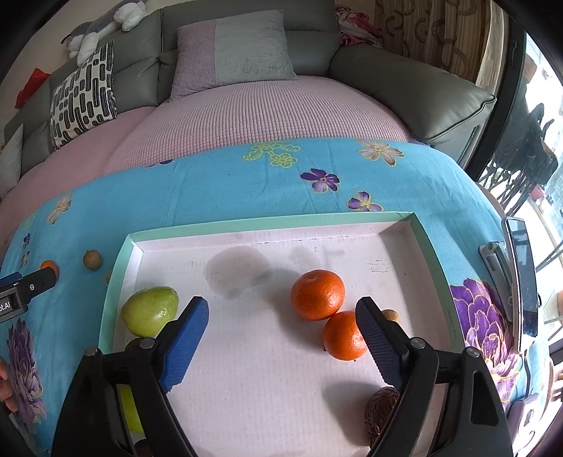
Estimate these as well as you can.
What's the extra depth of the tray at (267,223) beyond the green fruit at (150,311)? Approx. 5.2 centimeters
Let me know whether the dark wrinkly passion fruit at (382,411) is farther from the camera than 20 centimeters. Nope
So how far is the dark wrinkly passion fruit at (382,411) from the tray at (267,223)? Approx. 17.1 centimeters
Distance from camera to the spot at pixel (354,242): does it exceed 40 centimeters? Nope
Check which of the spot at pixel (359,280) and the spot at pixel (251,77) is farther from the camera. The spot at pixel (251,77)
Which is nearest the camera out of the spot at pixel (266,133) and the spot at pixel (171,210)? The spot at pixel (171,210)
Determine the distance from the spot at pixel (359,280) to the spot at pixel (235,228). Approx. 11.6 centimeters
